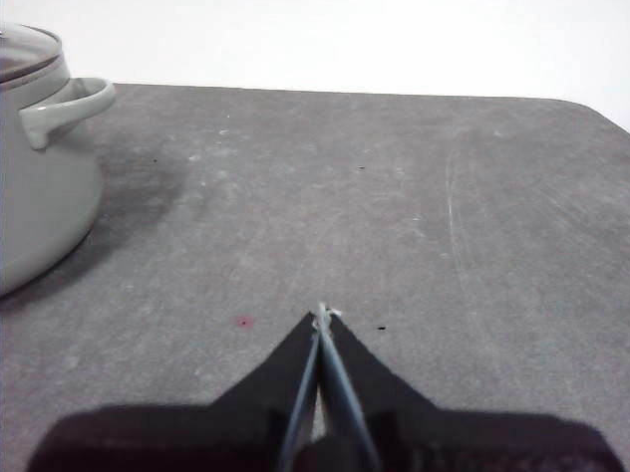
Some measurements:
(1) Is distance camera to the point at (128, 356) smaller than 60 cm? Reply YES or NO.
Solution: YES
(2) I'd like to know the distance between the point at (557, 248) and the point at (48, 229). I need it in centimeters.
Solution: 38.2
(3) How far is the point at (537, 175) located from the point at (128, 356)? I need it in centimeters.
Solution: 43.8
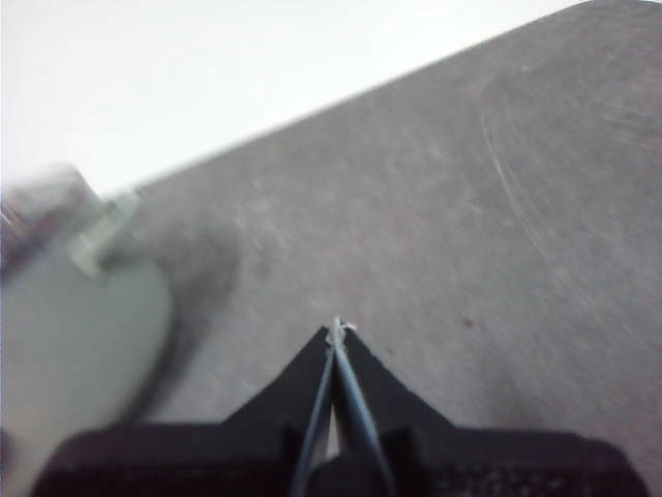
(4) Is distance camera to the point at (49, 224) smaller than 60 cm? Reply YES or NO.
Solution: YES
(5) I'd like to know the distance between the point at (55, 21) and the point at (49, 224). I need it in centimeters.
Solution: 51.6
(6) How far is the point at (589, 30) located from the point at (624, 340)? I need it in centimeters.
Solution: 50.4
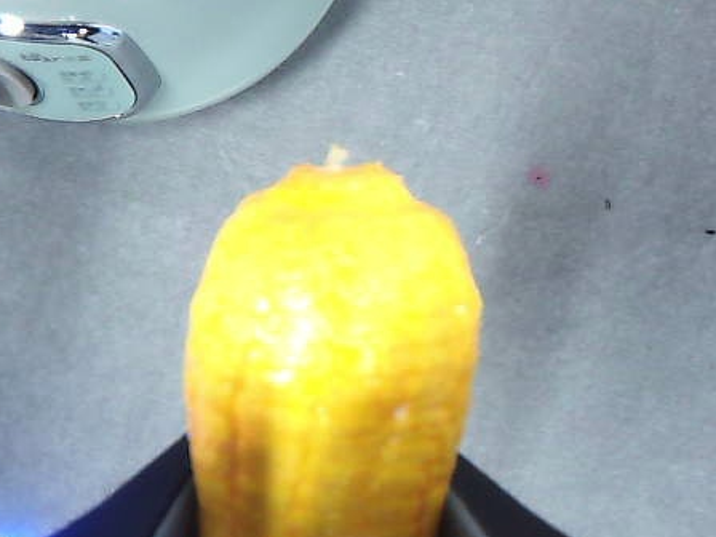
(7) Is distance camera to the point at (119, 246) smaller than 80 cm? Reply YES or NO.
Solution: YES
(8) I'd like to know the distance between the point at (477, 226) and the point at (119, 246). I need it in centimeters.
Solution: 18.4
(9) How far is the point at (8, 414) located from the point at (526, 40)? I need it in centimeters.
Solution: 32.8
